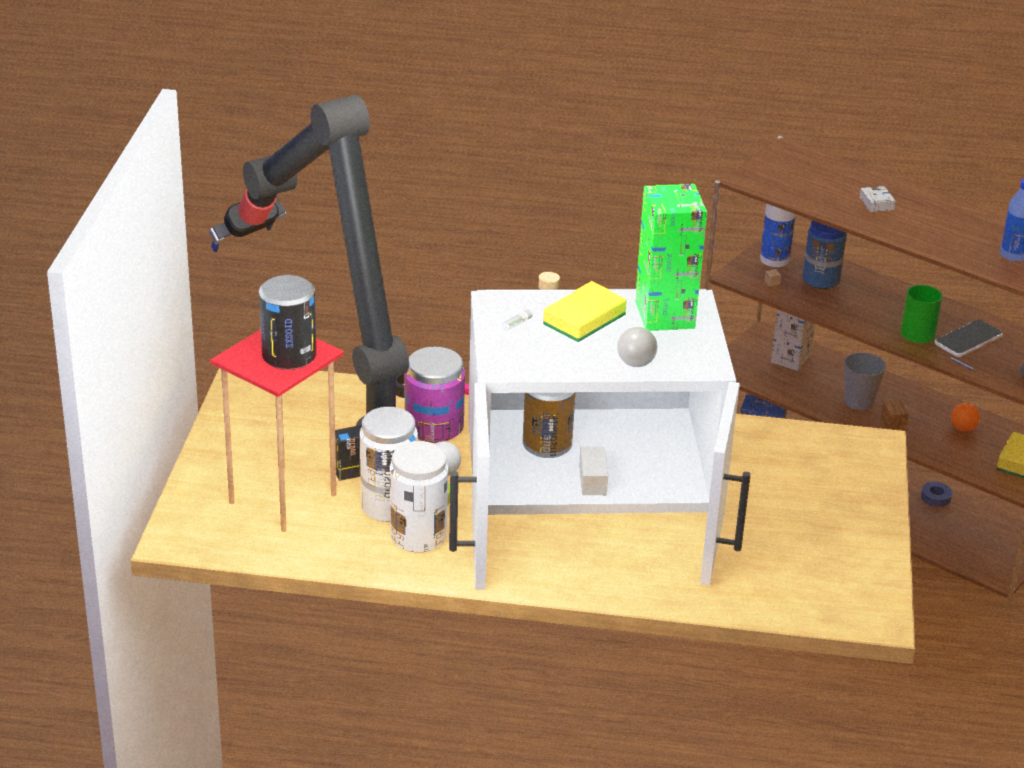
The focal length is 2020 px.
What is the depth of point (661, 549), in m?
2.83
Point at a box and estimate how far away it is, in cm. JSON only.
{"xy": [670, 257], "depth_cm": 280.9}
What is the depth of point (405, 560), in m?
2.80
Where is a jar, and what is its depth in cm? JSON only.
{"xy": [418, 497], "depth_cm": 274.9}
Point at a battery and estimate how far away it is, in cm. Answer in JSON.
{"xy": [517, 320], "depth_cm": 286.6}
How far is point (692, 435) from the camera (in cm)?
303.2
